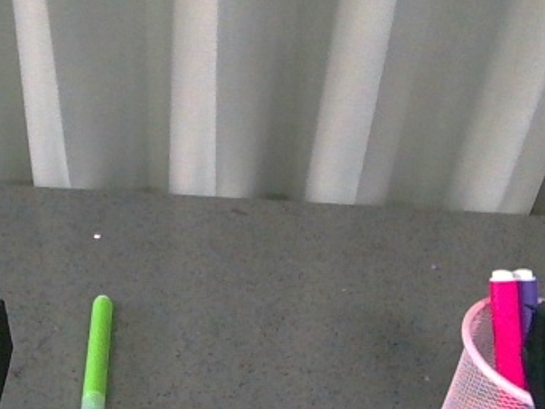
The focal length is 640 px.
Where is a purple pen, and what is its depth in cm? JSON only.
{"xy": [528, 281], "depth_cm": 33.8}
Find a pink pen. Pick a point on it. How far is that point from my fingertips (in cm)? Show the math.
Where the fingertips would meet: pixel (258, 329), depth ~ 10.2 cm
Pink pen: pixel (507, 312), depth ~ 34.1 cm
Forward = object depth - fingertip depth = 34.1 - 10.2 = 23.9 cm
Right of the fingertips ~ 15.5 cm
Down from the fingertips ~ 4.2 cm
Straight-line distance = sqrt(forward**2 + right**2 + down**2) = sqrt(23.9**2 + 15.5**2 + 4.2**2) = 28.8 cm
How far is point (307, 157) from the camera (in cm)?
67.4
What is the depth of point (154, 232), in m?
0.61
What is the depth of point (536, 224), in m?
0.65
